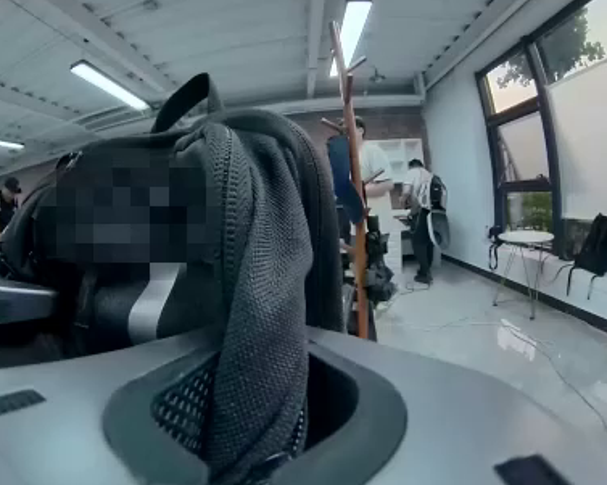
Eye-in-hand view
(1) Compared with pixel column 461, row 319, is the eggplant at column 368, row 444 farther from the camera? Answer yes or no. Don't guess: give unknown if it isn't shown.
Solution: unknown
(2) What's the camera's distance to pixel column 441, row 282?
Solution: 2.86 m
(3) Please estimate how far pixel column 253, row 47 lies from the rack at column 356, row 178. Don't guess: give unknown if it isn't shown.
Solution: 2.49 m
